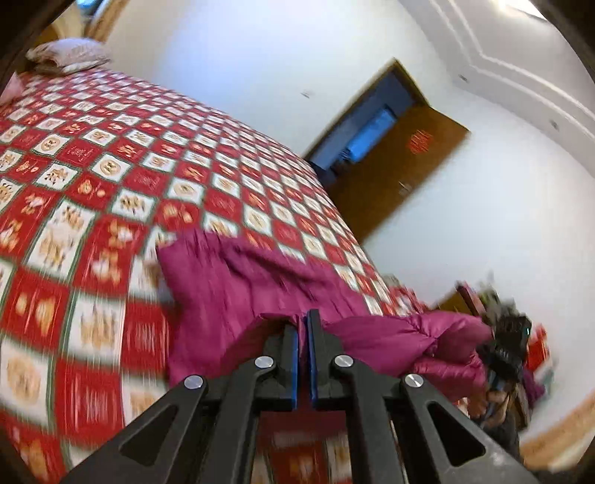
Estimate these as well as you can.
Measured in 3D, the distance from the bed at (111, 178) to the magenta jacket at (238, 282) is 34.2 centimeters.
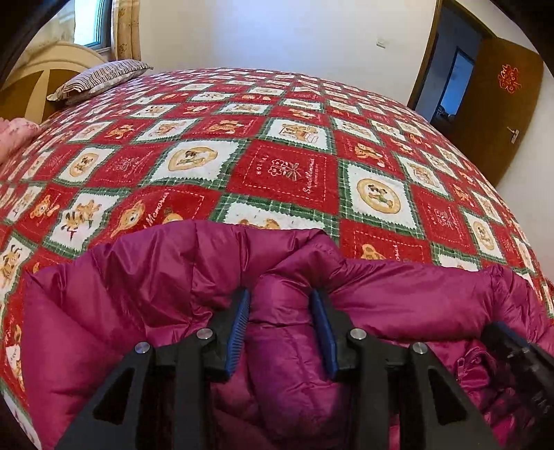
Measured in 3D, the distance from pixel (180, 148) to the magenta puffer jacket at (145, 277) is 17.3 centimeters.
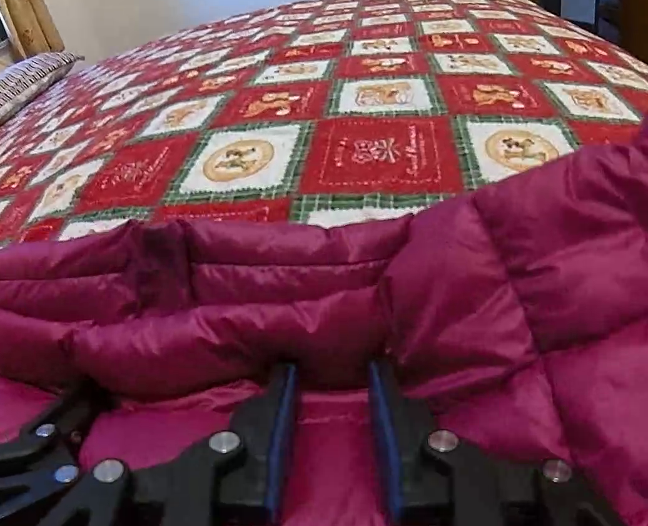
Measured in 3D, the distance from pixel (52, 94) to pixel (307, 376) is 124.7 centimeters.
